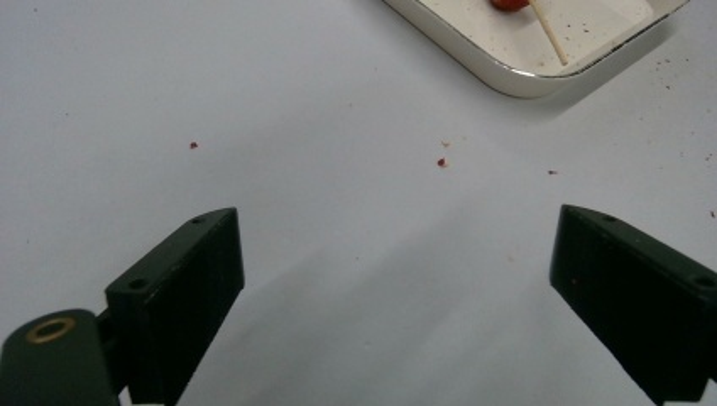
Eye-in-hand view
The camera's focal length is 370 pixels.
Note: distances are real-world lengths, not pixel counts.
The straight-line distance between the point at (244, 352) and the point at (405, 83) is 133mm.
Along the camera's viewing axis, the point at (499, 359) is 115mm out.
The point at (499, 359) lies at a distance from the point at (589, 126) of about 118mm.
